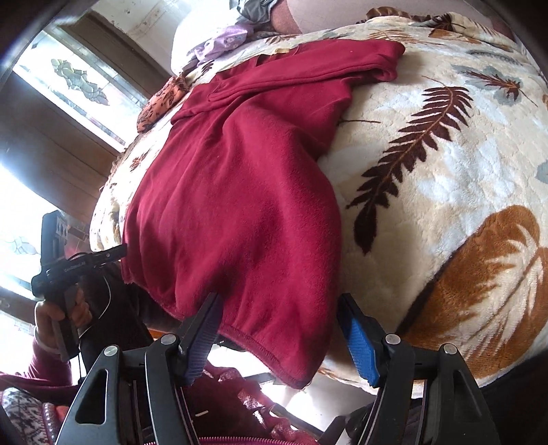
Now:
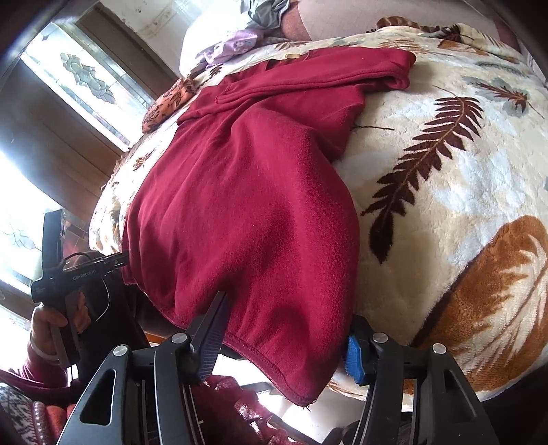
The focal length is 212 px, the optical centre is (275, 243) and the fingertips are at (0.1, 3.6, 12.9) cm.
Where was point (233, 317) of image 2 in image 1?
[230, 309]
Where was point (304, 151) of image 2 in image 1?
[288, 151]
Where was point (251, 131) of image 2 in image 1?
[241, 130]
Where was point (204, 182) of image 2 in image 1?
[198, 181]
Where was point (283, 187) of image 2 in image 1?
[271, 185]
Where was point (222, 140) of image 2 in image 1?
[214, 139]
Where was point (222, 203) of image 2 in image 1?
[216, 201]
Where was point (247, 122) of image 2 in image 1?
[237, 120]
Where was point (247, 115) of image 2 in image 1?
[237, 114]
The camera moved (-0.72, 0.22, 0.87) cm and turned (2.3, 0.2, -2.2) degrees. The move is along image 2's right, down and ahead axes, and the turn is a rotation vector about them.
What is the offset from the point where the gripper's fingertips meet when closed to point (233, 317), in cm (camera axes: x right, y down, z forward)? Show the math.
Same point in image 1: (230, 309)
Lens distortion: small
With the camera's turn undone = (230, 309) rotated by (-2.3, -0.2, 2.2) degrees = (226, 317)
Disparity in x = 226 - 233 = -7 px, too small to triangulate
Estimated depth ~ 13.3 cm
Right of the camera ~ -2.8 cm
Down from the camera ~ 5.0 cm
From the fingertips = (right, down, depth) - fingertips = (-2.8, 5.0, 13.3) - (0.1, 3.6, 12.9) = (-2.9, 1.4, 0.4) cm
Is that point where the fingertips would close? maybe
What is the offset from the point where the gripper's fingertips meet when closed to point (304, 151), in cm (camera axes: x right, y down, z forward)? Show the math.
Same point in image 1: (288, 151)
Lens distortion: small
With the camera's turn undone = (288, 151) rotated by (-2.3, -0.2, 2.2) degrees = (290, 162)
Disparity in x = 290 - 304 = -14 px
Pixels from centre = 290 - 275 = 15 px
Depth = (focal length * move right - pixels from centre * move ahead) / disparity = (212 * (-0.72) - 15 * 0.87) / (-14) = (-152.64 - 13.05) / (-14) = -165.69 / (-14) = 11.8 cm
Right of the camera ~ 1.8 cm
Down from the camera ~ -5.6 cm
From the fingertips = (right, down, depth) - fingertips = (1.8, -5.6, 11.8) - (0.1, 3.6, 12.9) = (1.7, -9.2, -1.1) cm
Is that point where the fingertips would close? no
